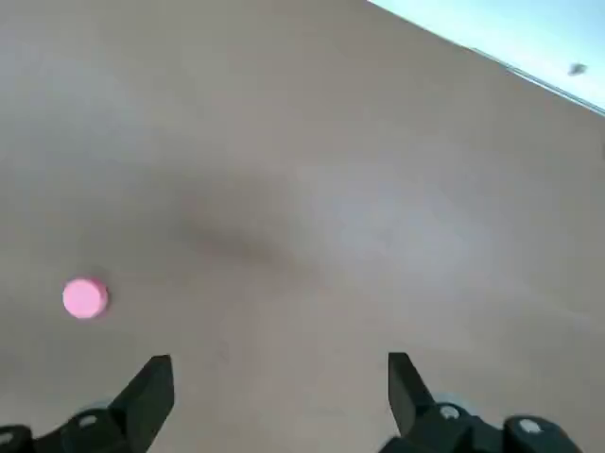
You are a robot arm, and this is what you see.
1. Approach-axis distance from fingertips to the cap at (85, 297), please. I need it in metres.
About 0.21 m along the axis.
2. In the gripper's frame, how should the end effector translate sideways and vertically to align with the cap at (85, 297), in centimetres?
Move the gripper 22 cm to the left and 4 cm down.
